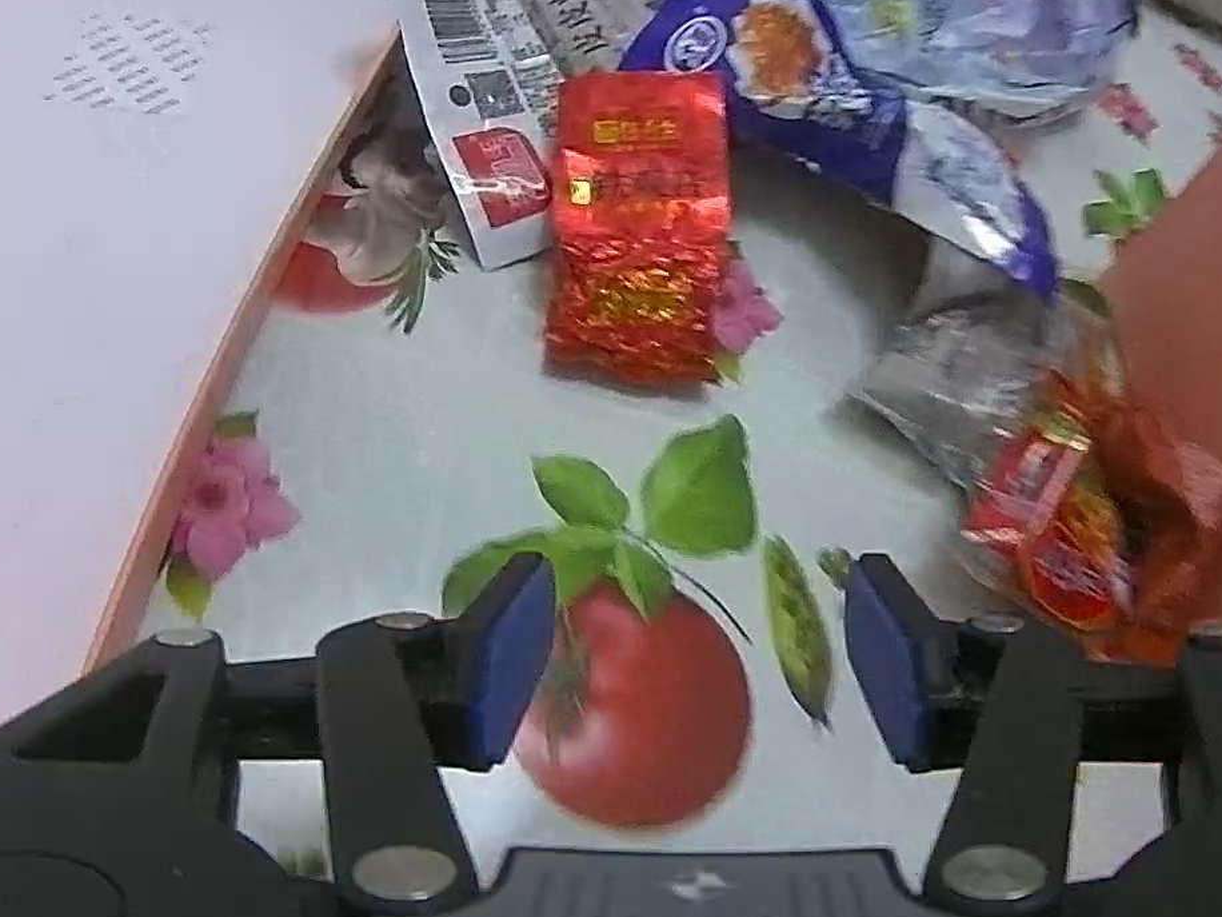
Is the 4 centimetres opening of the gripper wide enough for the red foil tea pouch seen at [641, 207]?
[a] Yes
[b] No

[b] No

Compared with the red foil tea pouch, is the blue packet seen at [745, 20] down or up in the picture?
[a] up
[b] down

[a] up

